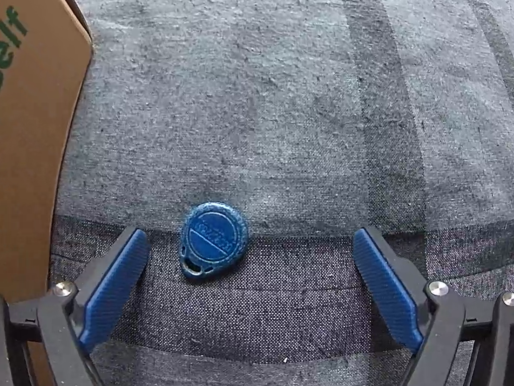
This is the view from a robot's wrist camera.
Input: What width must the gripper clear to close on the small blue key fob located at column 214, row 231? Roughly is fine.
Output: about 3cm
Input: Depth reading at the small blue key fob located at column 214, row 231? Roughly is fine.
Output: about 11cm
